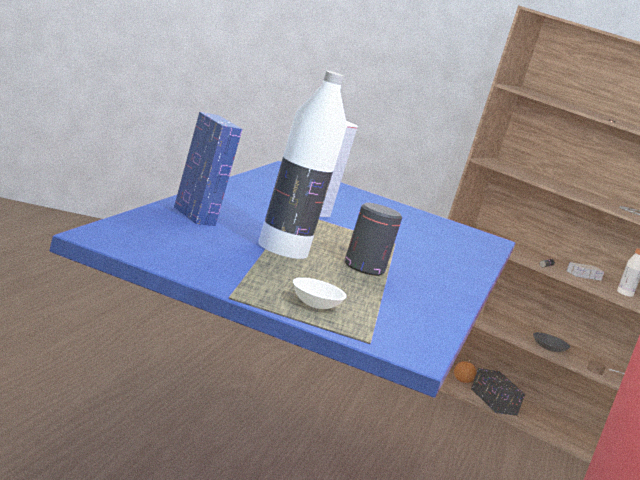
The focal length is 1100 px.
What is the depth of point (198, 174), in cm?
189.3
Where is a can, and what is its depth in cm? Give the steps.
Pixel: (373, 239)
Opposite edges: (362, 272), (383, 206)
Span in pixels = sqrt((383 - 362)^2 + (272 - 206)^2) = 69 px
Physical span ≈ 12.0 cm
Depth = focal length * physical span / span in pixels = 1100 * 12.0 / 69 = 191.3 cm
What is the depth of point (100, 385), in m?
2.767
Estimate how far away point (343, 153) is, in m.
2.185
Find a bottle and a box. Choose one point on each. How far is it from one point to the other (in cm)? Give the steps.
Bottle: pixel (305, 172), depth ≈ 180.9 cm
Box: pixel (207, 168), depth ≈ 187.1 cm
Gap in the image plane ≈ 16.7 cm
Depth gap = 187.1 - 180.9 = 6.2 cm
Total distance = sqrt(gap in the image plane^2 + depth gap^2) = sqrt(16.7^2 + 6.2^2) = 17.8 cm
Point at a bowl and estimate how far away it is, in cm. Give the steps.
Pixel: (318, 293)
Opposite edges: (294, 286), (340, 302)
Span in pixels = sqrt((340 - 294)^2 + (302 - 286)^2) = 49 px
Physical span ≈ 7.0 cm
Depth = focal length * physical span / span in pixels = 1100 * 7.0 / 49 = 157.1 cm
